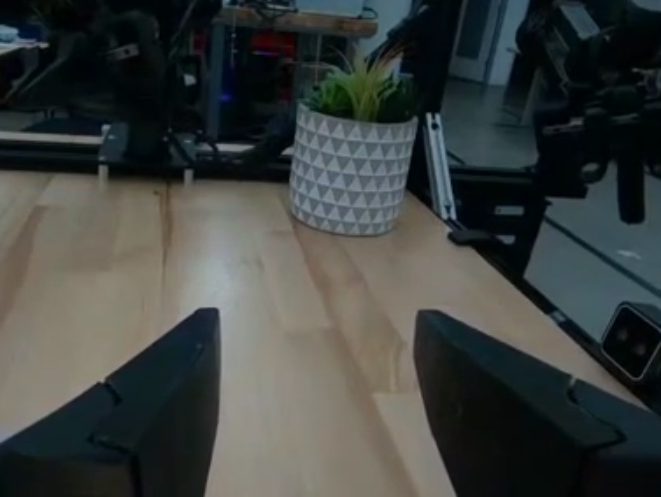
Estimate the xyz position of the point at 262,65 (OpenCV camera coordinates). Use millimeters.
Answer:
(-421, -1105, 3403)

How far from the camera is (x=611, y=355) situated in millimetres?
455

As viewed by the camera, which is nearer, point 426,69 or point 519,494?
point 519,494

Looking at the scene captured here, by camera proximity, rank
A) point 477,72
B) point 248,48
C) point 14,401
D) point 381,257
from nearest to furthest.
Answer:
point 14,401, point 381,257, point 248,48, point 477,72

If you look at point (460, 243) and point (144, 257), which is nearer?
point (144, 257)

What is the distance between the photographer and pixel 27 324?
0.389m

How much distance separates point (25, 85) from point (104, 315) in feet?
0.742

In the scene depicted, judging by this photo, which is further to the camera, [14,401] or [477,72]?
[477,72]

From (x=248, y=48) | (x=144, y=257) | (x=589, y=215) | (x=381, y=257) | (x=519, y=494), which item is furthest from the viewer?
(x=589, y=215)

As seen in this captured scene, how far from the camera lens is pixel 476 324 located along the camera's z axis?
1.614ft

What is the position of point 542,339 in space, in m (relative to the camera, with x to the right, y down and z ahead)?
(0.173, 0.075, 0.489)

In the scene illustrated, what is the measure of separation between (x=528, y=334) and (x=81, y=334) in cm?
35.5

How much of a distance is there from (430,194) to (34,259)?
0.504 m

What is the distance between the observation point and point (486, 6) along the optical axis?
5146 mm

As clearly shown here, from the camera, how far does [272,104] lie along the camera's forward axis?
348.7 cm

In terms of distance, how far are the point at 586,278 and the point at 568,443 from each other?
10.061 feet

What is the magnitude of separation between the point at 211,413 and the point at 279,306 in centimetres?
37.7

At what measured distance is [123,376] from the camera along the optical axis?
0.245ft

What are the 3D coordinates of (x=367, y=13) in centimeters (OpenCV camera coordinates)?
(15.9, -106.4, 258.4)

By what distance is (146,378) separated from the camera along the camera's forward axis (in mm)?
74

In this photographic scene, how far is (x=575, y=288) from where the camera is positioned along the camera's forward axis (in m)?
2.763

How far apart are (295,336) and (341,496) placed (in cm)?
15.0

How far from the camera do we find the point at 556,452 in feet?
0.221
